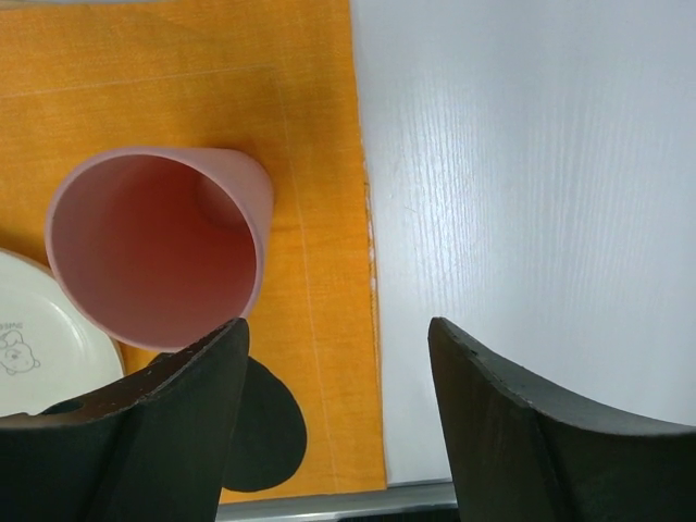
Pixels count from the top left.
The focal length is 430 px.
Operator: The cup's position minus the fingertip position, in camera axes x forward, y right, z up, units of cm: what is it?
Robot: (8.9, -10.3, 3.9)
